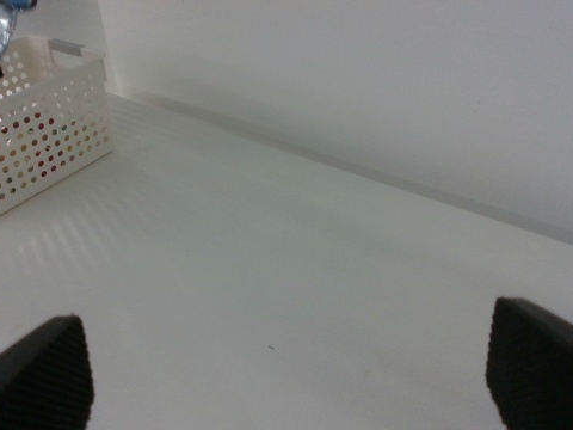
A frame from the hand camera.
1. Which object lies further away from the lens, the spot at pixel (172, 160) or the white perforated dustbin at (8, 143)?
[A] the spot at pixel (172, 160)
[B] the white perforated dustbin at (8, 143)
A
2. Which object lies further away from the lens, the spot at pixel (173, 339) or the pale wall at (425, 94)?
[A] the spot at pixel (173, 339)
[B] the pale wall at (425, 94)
B
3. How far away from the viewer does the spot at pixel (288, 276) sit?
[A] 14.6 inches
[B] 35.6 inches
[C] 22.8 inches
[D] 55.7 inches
C
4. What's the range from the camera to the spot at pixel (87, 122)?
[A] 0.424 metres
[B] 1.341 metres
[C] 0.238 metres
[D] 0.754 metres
D
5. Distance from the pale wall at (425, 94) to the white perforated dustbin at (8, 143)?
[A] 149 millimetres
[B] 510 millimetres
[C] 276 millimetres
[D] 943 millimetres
B
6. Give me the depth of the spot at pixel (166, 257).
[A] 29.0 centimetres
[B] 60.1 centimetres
B
